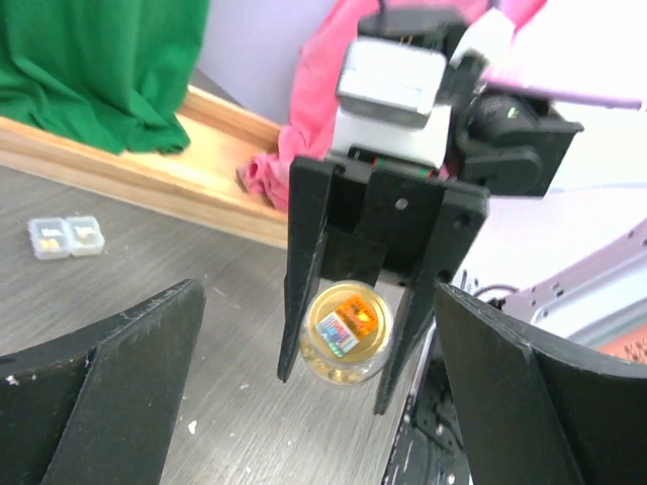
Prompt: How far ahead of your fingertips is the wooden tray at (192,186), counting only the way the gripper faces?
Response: ~27.1 cm.

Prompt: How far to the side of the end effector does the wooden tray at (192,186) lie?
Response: Left 15.6 cm.

